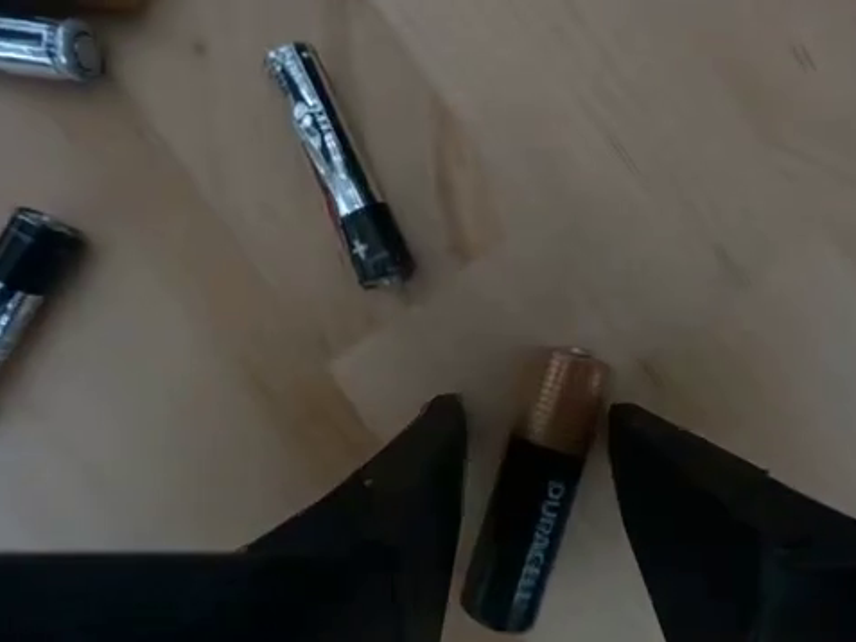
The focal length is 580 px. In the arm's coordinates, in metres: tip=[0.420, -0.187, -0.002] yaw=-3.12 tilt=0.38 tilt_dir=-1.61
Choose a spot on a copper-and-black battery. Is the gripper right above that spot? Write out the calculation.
Copper-and-black battery: pixel (535, 511)
Where the gripper would land: (534, 429)
Offset right in the picture ≈ -0.002 m
Offset up in the picture ≈ -0.011 m
Picture right, in the arm's axes = (cos(yaw), sin(yaw)) = (cos(-3.12), sin(-3.12)) = (-1.000, -0.022)
Picture up, in the arm's axes = (-sin(yaw), cos(yaw)) = (0.022, -1.000)
Move = offset right × picture right + offset up × picture up = -0.002 × (-1.000, -0.022) + (-0.011) × (0.022, -1.000) = (0.002, 0.011) m
Goal = tip + move = (0.420, -0.187) + (0.002, 0.011) = (0.422, -0.176) m
Length of the move = √(0.002² + 0.011²) = 0.011 m
Lined up (within 0.02 m)? 0.011 < 0.02, so yes
